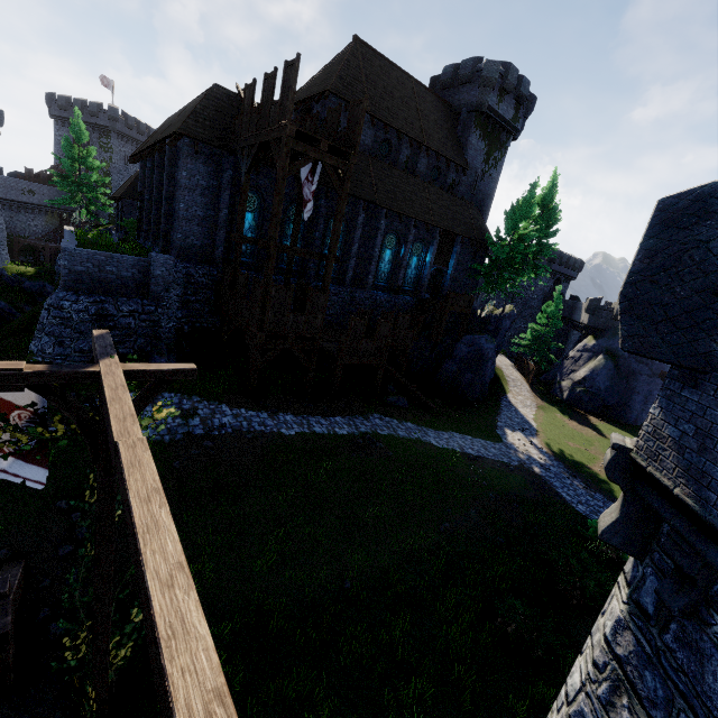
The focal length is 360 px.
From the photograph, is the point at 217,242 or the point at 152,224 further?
the point at 152,224

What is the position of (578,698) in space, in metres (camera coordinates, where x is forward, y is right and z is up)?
(5.23, 3.20, -4.95)

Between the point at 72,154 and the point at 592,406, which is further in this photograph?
the point at 592,406

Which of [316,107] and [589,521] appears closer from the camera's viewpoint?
[589,521]

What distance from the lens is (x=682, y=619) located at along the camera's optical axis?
13.1 feet

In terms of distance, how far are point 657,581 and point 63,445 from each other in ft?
27.0

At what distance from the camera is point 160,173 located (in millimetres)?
20656

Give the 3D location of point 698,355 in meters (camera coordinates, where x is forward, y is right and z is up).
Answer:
(3.91, 3.70, 0.04)

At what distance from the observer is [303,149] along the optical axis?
1401 centimetres

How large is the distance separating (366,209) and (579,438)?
25.0m

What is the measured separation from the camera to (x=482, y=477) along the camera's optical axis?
18.9 m

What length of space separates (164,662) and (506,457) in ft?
79.1

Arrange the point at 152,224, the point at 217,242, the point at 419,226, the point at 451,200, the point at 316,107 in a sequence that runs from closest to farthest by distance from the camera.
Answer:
the point at 217,242
the point at 152,224
the point at 316,107
the point at 419,226
the point at 451,200

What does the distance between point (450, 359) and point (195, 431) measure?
23131mm

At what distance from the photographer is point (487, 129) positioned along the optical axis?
3322 centimetres

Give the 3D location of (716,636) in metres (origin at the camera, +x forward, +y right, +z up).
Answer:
(3.62, 3.61, -2.80)

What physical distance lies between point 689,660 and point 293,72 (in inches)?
685

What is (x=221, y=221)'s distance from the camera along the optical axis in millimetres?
19219

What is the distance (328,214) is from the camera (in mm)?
23250

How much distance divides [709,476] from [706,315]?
5.49 feet

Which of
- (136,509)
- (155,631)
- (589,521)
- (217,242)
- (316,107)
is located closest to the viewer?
(155,631)

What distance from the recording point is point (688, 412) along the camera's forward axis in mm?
4000

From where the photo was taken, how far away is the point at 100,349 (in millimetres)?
5707
